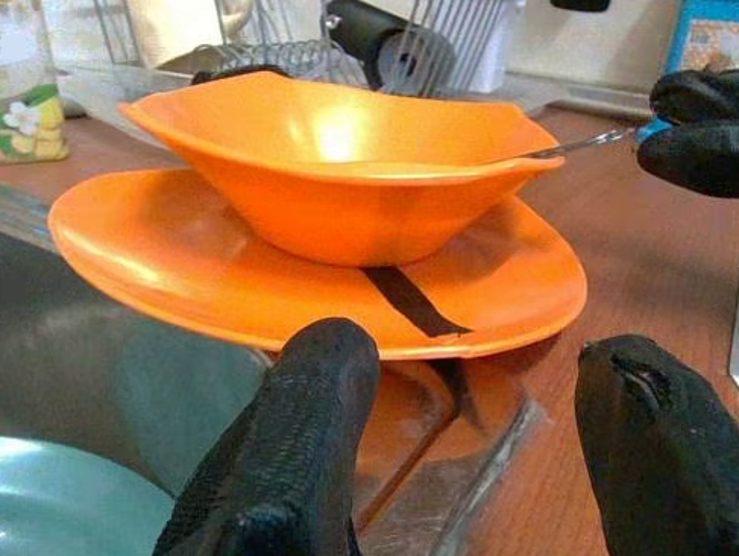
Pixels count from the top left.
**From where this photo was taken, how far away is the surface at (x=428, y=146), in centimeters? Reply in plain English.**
34cm or so.

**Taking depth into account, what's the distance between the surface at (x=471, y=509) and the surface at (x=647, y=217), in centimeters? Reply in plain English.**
29cm or so.

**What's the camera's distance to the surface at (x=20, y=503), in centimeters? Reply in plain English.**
Close to 29cm.

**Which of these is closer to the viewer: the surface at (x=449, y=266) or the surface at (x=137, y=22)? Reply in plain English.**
It's the surface at (x=449, y=266).

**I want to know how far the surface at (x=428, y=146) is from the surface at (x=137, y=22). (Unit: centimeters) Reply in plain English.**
It's about 30cm.

